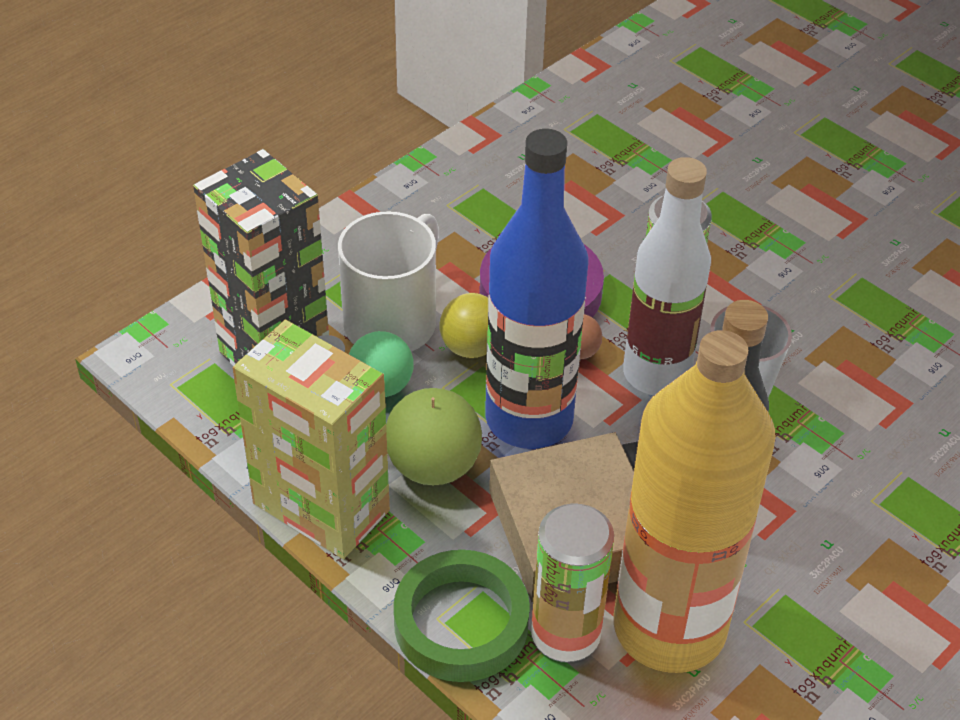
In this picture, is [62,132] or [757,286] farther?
[62,132]

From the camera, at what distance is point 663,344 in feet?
4.285

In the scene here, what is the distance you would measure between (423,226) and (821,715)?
0.525 meters

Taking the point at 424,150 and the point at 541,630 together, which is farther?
the point at 424,150

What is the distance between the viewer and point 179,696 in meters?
2.174

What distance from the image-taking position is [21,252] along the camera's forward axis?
276.7 cm

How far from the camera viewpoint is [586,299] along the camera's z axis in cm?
139.8

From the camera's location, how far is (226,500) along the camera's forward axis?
1281 millimetres

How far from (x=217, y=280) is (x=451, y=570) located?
0.314 metres

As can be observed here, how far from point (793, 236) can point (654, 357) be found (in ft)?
0.849

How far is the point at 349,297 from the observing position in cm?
134.7

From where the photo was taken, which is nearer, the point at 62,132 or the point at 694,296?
the point at 694,296

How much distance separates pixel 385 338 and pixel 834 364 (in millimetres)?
400

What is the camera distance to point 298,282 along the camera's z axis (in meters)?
1.277

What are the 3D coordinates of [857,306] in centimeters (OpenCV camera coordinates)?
(34.7, -4.9, 143.1)

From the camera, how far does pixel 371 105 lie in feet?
10.046

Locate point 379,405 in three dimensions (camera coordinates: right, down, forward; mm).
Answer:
(-75, 34, 1160)
